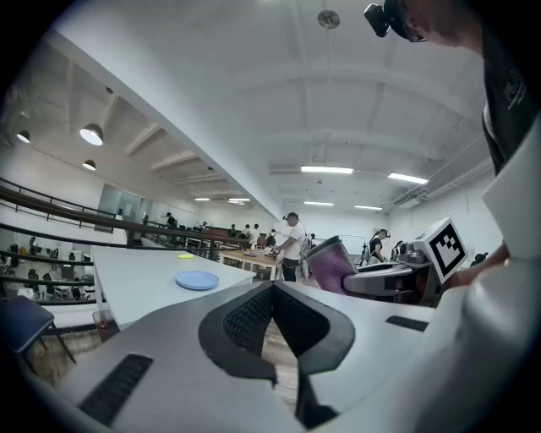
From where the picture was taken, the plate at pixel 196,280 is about 66.2 cm away.
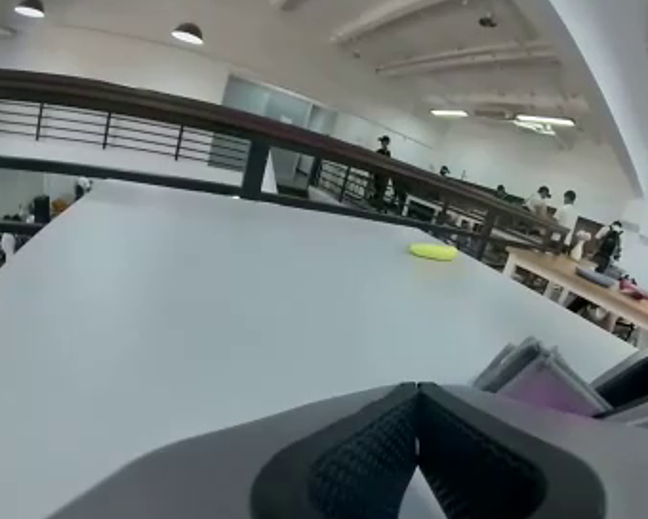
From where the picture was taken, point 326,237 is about 68.5 cm away.
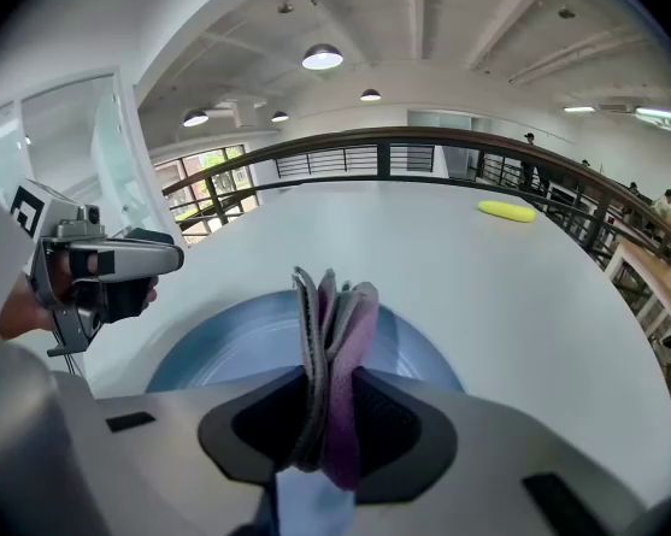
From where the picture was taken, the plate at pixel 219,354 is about 15.1 cm away.
